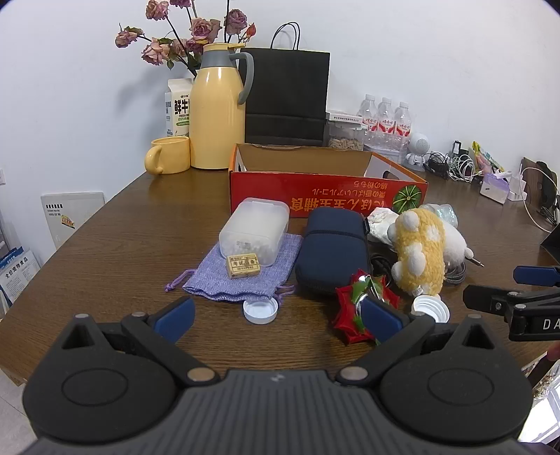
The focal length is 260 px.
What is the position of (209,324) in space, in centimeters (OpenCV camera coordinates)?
(-5.8, 7.7, 20.8)

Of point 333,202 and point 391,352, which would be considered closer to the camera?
point 391,352

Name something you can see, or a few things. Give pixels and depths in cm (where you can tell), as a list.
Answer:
- small yellow eraser box [243,267]: 25.7 cm
- yellow mug [168,159]: 55.2 cm
- navy zip case [333,252]: 24.8 cm
- red bow ornament [354,308]
- clear plastic container [254,235]
- yellow thermos jug [219,112]: 53.6 cm

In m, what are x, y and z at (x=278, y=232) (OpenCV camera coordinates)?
(0.000, -0.001, 0.285)

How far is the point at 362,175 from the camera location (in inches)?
24.00

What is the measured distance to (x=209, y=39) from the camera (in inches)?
19.49

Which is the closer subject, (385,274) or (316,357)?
(316,357)

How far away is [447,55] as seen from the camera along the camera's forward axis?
64.1cm

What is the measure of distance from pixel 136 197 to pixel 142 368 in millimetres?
464

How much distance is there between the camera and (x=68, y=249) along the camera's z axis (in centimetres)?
28.2

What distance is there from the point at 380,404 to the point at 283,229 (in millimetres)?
255

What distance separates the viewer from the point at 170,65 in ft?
1.774

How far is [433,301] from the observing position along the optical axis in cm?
21.8

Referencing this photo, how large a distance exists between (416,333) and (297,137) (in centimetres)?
70.1

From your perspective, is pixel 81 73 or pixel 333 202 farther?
pixel 81 73

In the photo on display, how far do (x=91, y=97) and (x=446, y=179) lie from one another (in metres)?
1.317

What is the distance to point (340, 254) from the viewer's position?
0.806 feet

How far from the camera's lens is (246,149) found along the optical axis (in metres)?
0.547
